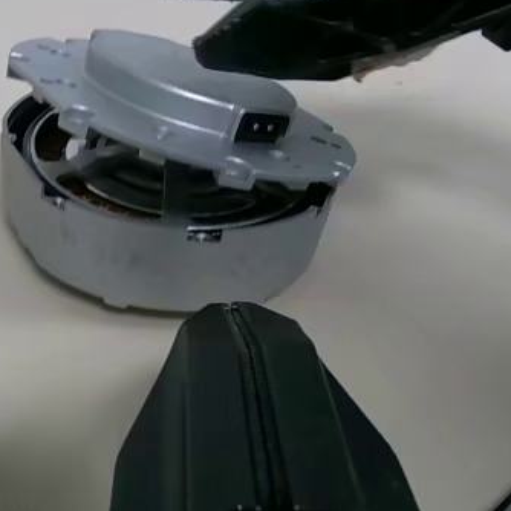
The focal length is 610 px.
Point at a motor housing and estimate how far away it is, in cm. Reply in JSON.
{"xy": [153, 233], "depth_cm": 13.1}
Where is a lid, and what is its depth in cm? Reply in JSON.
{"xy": [179, 106], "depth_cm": 12.8}
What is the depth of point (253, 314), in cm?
8.7
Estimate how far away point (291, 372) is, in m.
0.07
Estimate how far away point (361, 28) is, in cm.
9.9
